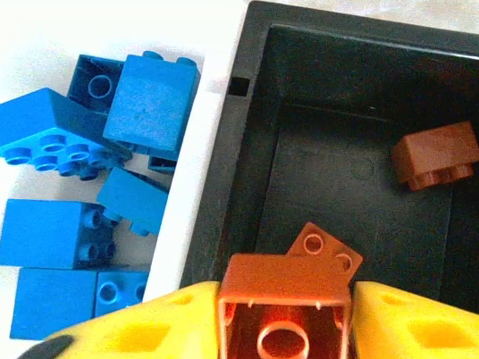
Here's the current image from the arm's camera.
Q: In the camera image, which one lacks the other on its right side: the blue lego at column 155, row 92 or the orange-brown lego at column 433, row 156?
A: the orange-brown lego
Q: Suppose the blue lego at column 155, row 92 gets packed so it sits right over the orange-brown lego at column 433, row 156. In the photo, does the blue lego at column 155, row 92 move right or left?
A: right
Q: Does a band rising from the image's bottom edge touch the blue lego at column 155, row 92 before it touches the orange-brown lego at column 433, row 156?
A: no
Q: Suppose you tipped the photo onto its side so its top edge faced right. Which of the orange-brown lego at column 433, row 156 or the blue lego at column 155, row 92 would sit nearer the right edge?
A: the blue lego
Q: Is the black bin at column 328, row 87 neither left of the centre nor in the exact middle of the photo?
A: yes
